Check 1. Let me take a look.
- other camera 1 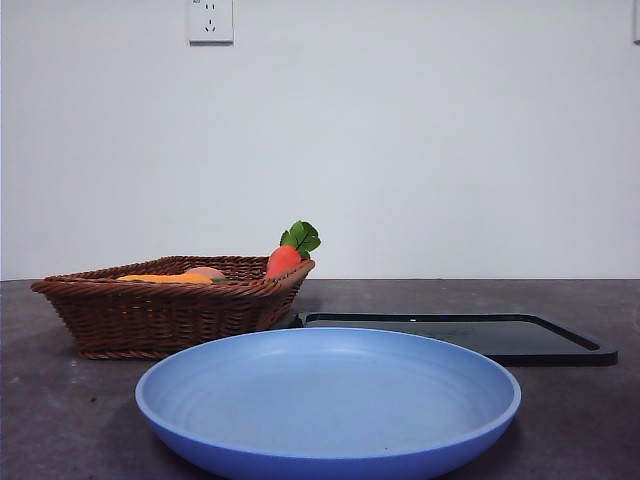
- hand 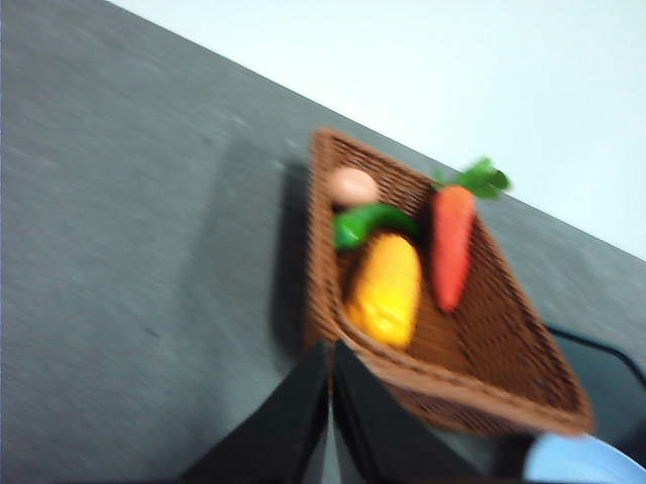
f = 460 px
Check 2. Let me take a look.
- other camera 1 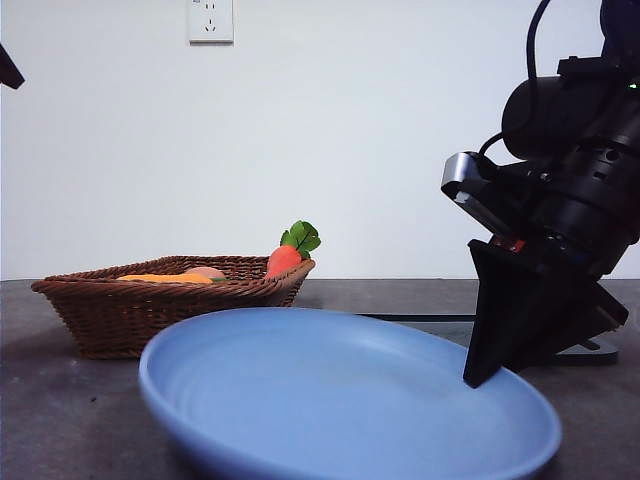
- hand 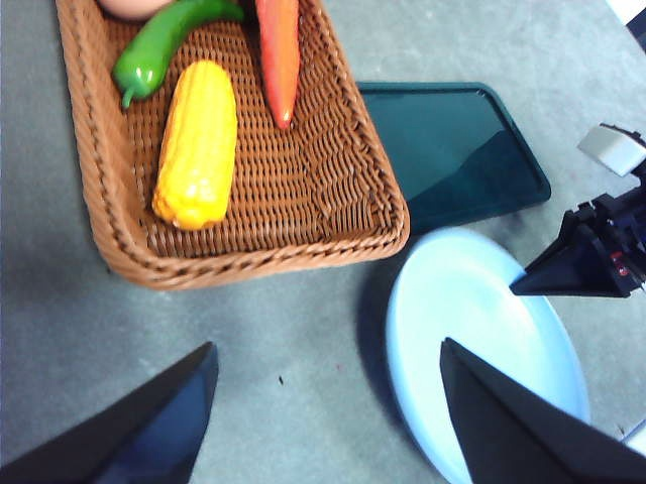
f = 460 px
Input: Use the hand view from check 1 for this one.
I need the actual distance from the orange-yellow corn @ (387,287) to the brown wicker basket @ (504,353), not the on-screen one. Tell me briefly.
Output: 12.1 cm or so.
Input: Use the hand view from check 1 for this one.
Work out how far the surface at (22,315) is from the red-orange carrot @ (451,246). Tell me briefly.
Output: Close to 33.2 cm.
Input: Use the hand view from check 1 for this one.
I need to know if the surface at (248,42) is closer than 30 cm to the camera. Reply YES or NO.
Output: NO
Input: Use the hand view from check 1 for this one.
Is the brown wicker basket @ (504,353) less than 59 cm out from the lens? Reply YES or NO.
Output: YES
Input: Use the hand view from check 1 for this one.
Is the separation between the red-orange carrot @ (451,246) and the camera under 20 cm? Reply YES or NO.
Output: NO
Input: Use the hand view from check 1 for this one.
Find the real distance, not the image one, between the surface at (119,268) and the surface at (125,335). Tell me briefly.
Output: Close to 4.9 cm.
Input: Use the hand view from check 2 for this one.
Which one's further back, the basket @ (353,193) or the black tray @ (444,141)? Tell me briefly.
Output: The more distant is the black tray.
